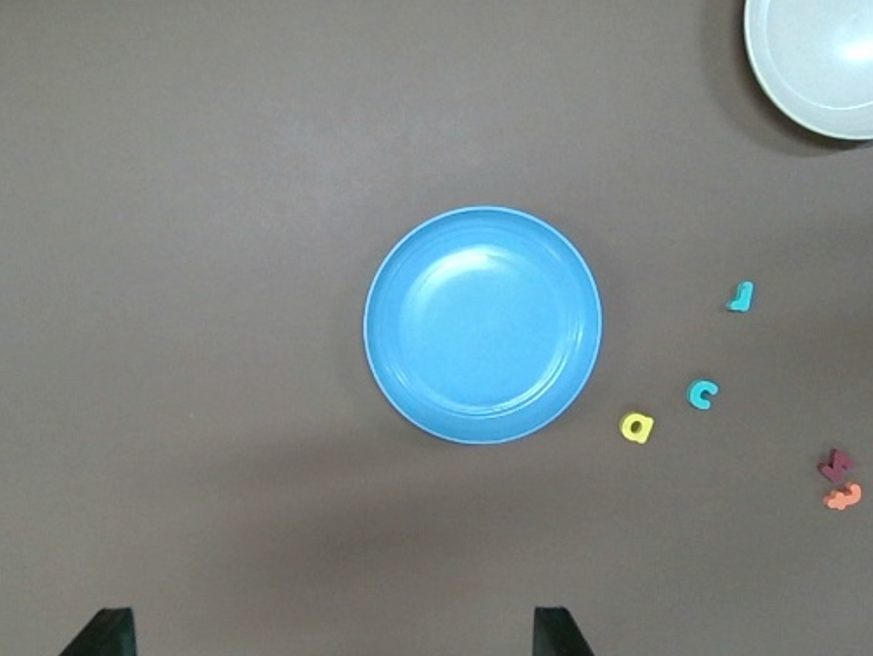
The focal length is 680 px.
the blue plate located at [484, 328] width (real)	19.7 cm
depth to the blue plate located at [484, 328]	57.5 cm
